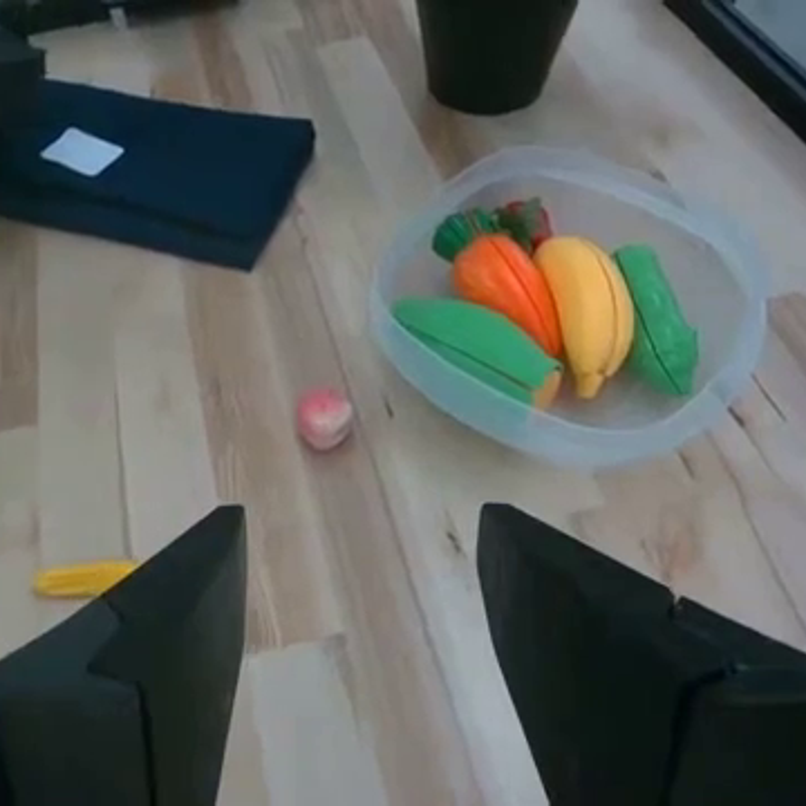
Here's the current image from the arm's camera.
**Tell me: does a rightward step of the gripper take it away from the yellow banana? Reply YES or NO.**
NO

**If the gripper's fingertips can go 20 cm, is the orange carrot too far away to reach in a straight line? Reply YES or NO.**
YES

